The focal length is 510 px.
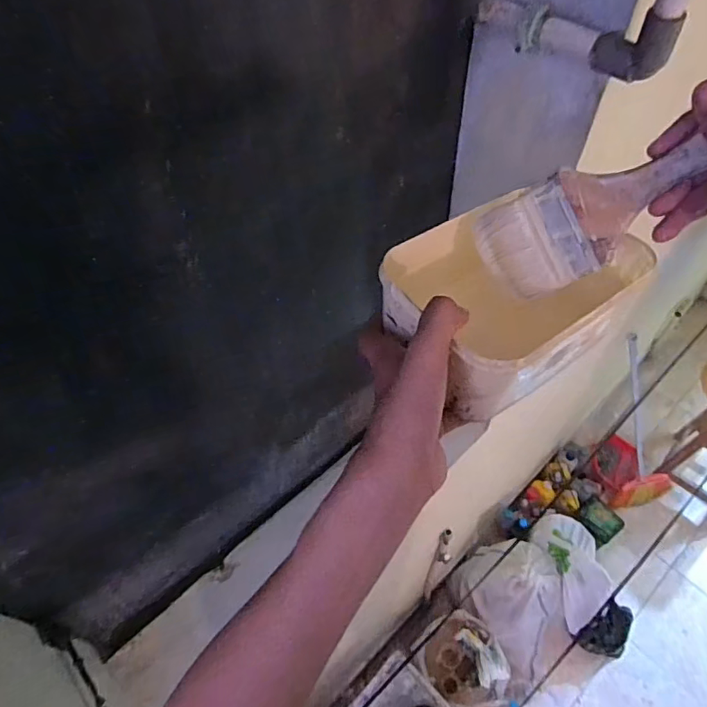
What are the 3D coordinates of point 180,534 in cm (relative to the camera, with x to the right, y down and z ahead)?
(-28.5, 29.9, 83.9)

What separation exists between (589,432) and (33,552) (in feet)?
8.26

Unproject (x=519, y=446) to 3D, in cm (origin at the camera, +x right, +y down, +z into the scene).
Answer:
(79.6, 44.6, 243.3)

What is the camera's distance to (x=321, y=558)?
31.1 cm

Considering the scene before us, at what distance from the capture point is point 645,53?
1.384 ft

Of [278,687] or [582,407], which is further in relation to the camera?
[582,407]

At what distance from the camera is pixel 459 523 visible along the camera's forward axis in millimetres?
2257

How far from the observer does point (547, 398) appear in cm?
246.9

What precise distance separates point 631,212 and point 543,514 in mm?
2382

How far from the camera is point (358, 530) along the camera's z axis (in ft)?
1.00

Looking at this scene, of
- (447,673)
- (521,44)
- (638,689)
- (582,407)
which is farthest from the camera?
(582,407)

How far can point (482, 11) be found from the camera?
19.94 inches

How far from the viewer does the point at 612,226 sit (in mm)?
333

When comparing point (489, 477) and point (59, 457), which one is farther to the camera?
point (489, 477)

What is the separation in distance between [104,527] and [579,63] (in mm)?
826

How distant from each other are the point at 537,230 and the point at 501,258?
36 mm

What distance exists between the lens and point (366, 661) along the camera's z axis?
2003 millimetres

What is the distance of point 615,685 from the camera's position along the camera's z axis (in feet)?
6.93

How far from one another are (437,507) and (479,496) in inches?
8.20

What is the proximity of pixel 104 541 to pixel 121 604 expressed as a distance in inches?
4.75

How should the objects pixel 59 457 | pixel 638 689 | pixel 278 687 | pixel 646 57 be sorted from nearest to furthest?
pixel 278 687, pixel 646 57, pixel 59 457, pixel 638 689

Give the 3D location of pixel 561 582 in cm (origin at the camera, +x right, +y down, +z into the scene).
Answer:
(87.7, 96.4, 214.5)

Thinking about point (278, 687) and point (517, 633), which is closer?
point (278, 687)
